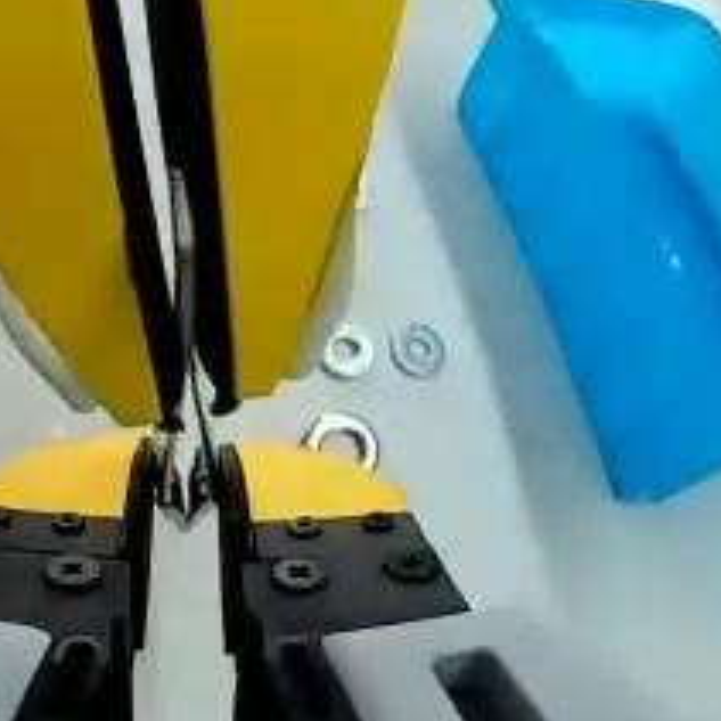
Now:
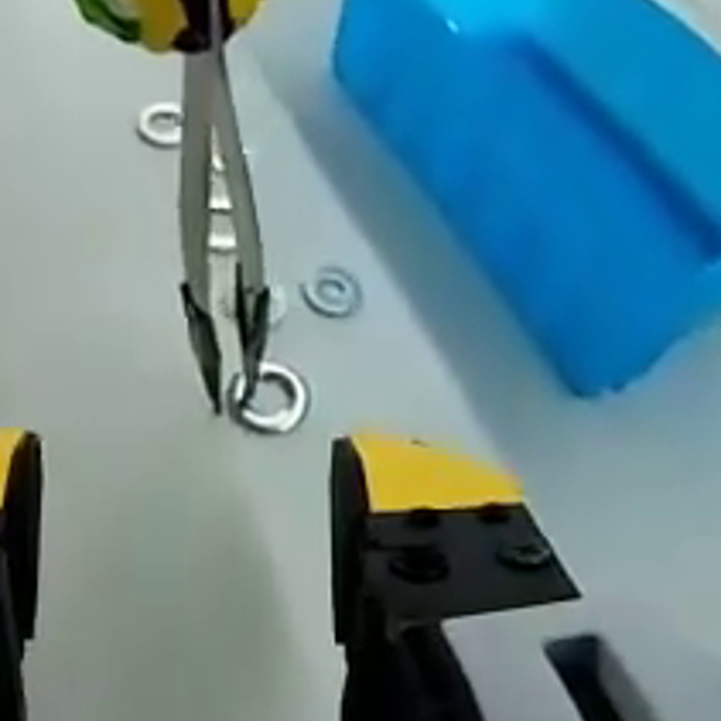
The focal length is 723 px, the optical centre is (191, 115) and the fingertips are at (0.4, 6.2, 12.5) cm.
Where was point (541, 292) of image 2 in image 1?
[611, 390]
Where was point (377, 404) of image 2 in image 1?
[436, 476]
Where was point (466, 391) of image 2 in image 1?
[523, 477]
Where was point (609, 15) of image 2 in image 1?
out of view
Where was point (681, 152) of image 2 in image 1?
out of view
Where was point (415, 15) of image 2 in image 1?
[548, 71]
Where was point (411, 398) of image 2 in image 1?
[470, 475]
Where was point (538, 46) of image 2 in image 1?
[657, 127]
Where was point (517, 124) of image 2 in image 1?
[622, 208]
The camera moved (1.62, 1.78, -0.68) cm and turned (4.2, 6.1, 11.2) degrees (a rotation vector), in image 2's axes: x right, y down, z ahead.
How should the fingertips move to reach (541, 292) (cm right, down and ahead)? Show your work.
Same point in image 1: (611, 390)
Lens distortion: too large to triangulate
Depth ~ 17.2 cm
Right of the camera ~ 9.3 cm
Down from the camera ~ 4.7 cm
Offset = (right, down, depth) - fingertips = (9.3, 4.7, 17.2) - (0.4, 6.2, 12.5) = (8.9, -1.5, 4.7) cm
Would closing now pinch that exact spot? no
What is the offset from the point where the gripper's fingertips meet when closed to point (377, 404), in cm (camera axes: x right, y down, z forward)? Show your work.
Same point in image 1: (436, 476)
Lens distortion: too large to triangulate
Depth ~ 15.8 cm
Right of the camera ~ 4.4 cm
Down from the camera ~ 6.9 cm
Offset = (right, down, depth) - fingertips = (4.4, 6.9, 15.8) - (0.4, 6.2, 12.5) = (4.0, 0.7, 3.3) cm
Would closing now pinch that exact spot? no
